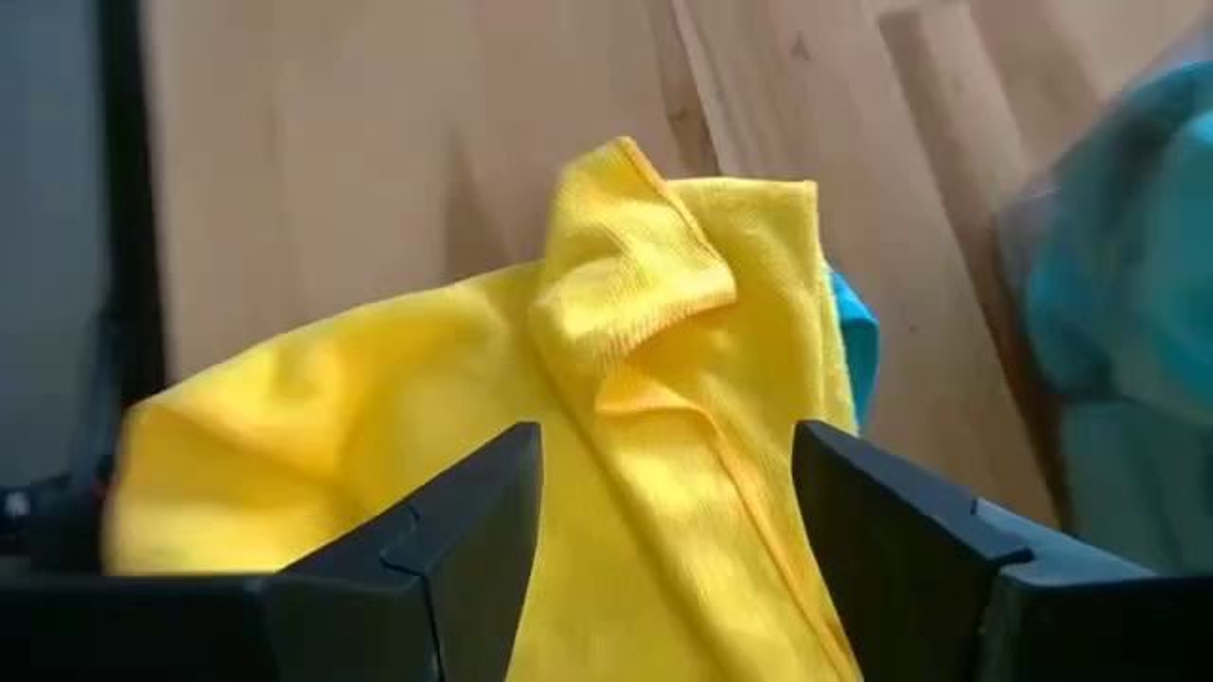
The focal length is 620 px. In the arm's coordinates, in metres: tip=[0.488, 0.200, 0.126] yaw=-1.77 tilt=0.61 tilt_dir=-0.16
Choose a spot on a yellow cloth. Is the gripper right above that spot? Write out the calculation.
Yellow cloth: pixel (651, 341)
Going straight down, the gripper lands at: (656, 471)
Gap right in the image ≈ -0.001 m
Gap up in the image ≈ 0.041 m
Image right, in the arm's axes = (cos(yaw), sin(yaw)) = (cos(-1.77), sin(-1.77)) = (-0.198, -0.980)
Image up, in the arm's axes = (-sin(yaw), cos(yaw)) = (0.980, -0.198)
Move = gap right × image right + gap up × image up = -0.001 × (-0.198, -0.980) + 0.041 × (0.980, -0.198) = (0.040, -0.007) m
Target = tip + move = (0.488, 0.200) + (0.040, -0.007) = (0.528, 0.193) m
Distance to move = √(0.040² + (-0.007)²) = 0.041 m
Lined up (within 0.02 m)? 0.041 ≥ 0.02, so no
